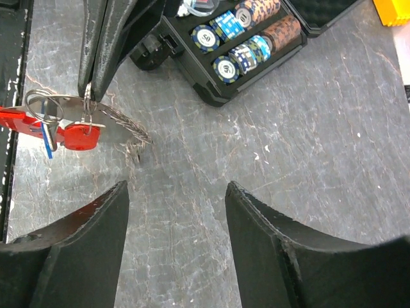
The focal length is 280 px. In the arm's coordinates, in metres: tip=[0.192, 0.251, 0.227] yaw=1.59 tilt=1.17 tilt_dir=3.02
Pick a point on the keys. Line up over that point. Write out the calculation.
Keys: at (77, 137)
Going straight down, the gripper lands at: (125, 209)
Offset right in the image ~ -0.055 m
Offset up in the image ~ 0.036 m
Image right, in the arm's axes = (cos(yaw), sin(yaw)) = (cos(1.59), sin(1.59)) = (-0.019, 1.000)
Image up, in the arm's axes = (-sin(yaw), cos(yaw)) = (-1.000, -0.019)
Move = offset right * image right + offset up * image up = -0.055 * (-0.019, 1.000) + 0.036 * (-1.000, -0.019) = (-0.035, -0.056) m
New position = tip + move = (0.192, 0.251) + (-0.035, -0.056) = (0.157, 0.195) m
Distance to move = sqrt((-0.035)**2 + (-0.056)**2) = 0.066 m
Already lined up (within 0.02 m)? 0.066 >= 0.02, so no
